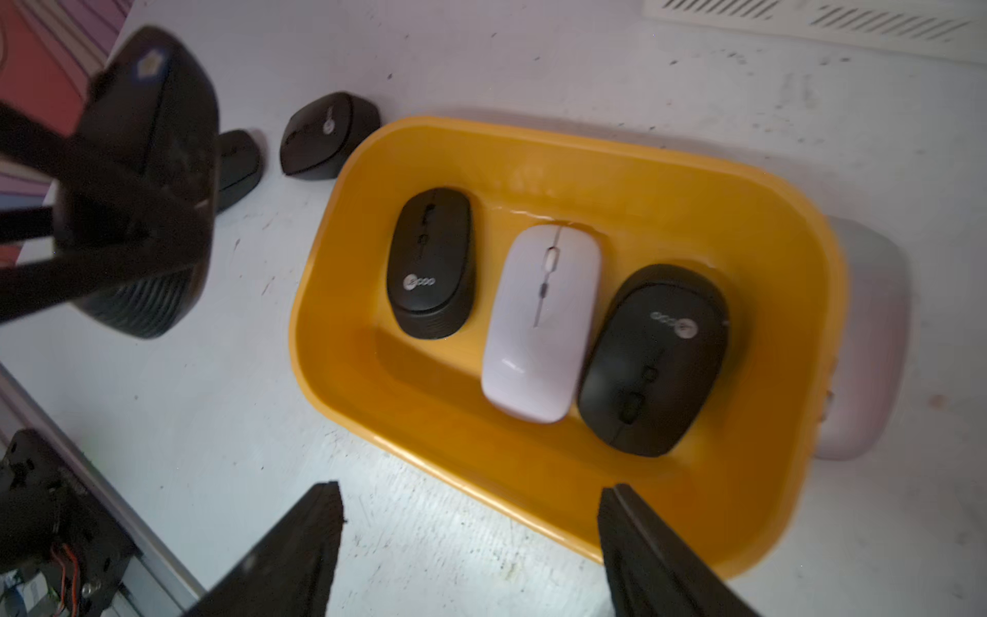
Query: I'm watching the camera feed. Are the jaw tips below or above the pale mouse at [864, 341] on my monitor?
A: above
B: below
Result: B: below
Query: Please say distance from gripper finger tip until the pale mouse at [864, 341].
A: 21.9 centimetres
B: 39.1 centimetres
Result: A: 21.9 centimetres
